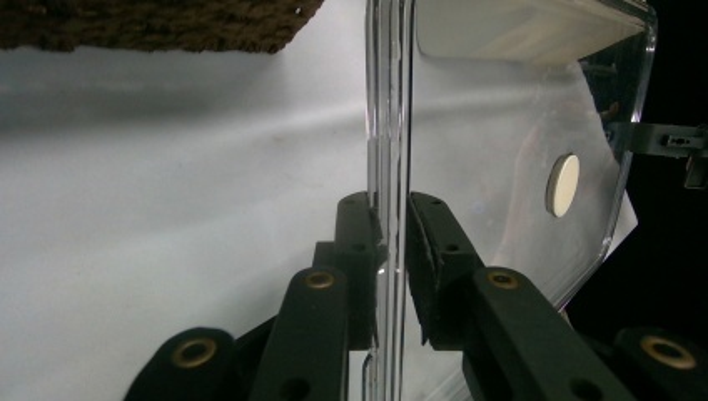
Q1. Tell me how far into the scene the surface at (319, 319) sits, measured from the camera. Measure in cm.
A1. about 6.1 cm

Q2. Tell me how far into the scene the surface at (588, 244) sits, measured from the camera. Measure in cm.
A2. about 31.7 cm

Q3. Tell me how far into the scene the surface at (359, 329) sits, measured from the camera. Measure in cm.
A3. about 8.2 cm

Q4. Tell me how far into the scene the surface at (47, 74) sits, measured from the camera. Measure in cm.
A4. about 11.2 cm

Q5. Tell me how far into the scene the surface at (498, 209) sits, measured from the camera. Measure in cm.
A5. about 24.3 cm

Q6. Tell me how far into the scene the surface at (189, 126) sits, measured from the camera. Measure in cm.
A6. about 13.5 cm

